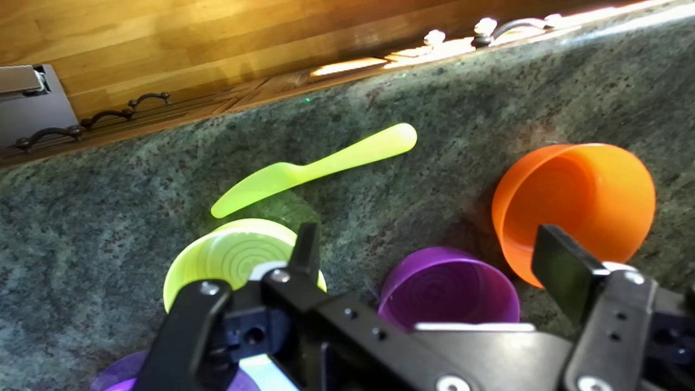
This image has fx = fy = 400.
The camera sees the spot at pixel (528,125) at a depth of 32.0 cm.
In the depth comparison of the spot at pixel (118,35) and the counter at (434,200), the closer one is the counter at (434,200).
Measured in 3D, the distance from the spot at pixel (76,151) to the spot at pixel (318,137) is 19.0 cm.
